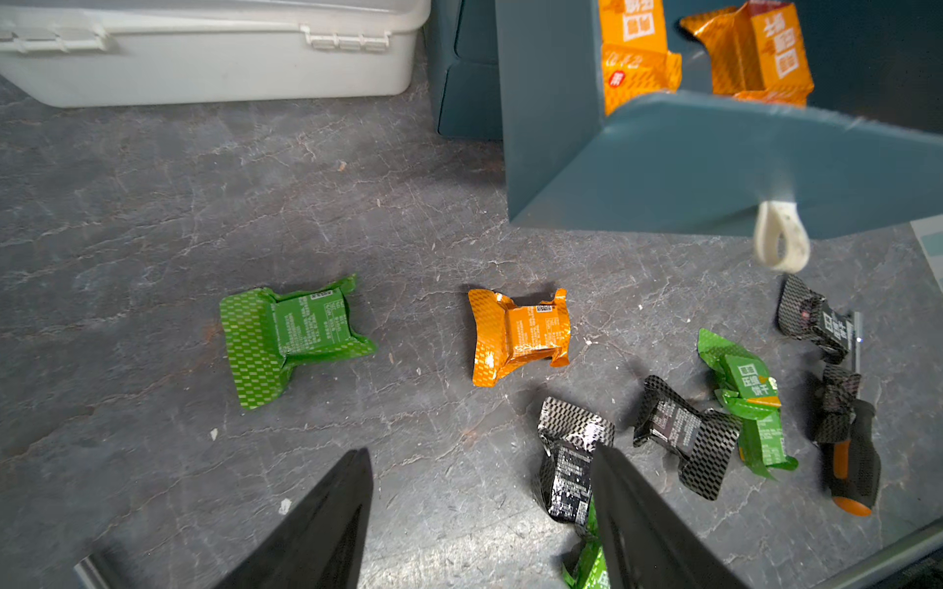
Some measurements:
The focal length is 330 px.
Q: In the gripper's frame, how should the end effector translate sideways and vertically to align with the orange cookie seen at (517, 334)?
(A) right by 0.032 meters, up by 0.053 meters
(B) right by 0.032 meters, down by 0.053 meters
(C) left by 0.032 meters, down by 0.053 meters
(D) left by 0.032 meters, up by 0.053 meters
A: B
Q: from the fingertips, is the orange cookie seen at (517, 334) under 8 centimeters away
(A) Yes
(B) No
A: B
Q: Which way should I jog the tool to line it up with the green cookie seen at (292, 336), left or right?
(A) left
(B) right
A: A
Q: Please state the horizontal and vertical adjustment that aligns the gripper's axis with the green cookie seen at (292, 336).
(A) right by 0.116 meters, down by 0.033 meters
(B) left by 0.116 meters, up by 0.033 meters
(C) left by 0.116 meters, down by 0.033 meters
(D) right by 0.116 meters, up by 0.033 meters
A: C
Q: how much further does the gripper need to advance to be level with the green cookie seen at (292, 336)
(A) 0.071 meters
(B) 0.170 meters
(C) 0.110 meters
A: C
